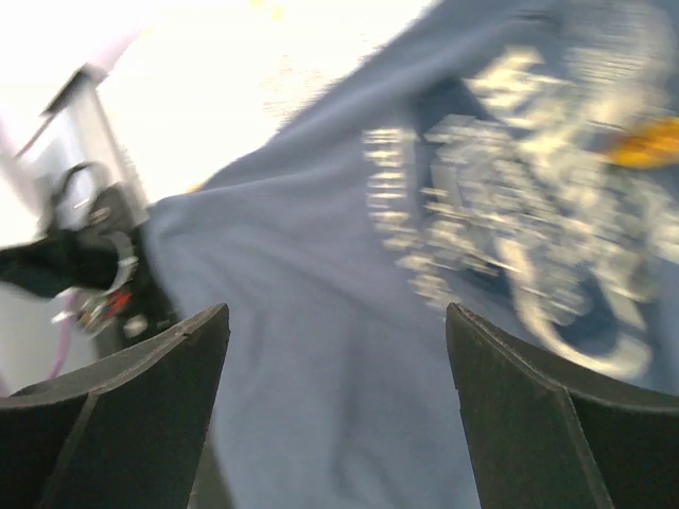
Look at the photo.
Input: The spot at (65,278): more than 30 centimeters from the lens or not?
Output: Yep
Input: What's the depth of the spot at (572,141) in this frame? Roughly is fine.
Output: 26 centimeters
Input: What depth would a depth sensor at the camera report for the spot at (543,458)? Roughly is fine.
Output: 8 centimeters
